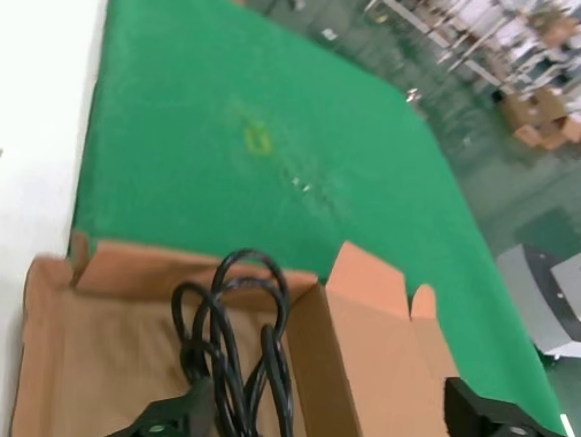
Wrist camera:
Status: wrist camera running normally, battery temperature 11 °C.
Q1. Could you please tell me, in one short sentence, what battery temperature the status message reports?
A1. The reported battery temperature is 11 °C.

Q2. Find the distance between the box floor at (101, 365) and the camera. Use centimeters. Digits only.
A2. 28.0

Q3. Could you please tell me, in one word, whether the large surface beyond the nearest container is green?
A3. Yes

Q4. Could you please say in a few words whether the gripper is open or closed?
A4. The gripper is open

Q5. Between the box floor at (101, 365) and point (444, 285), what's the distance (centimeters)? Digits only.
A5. 43.8

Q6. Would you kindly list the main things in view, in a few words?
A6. Open cardboard box, coiled black cable, green surface, gripper fingers

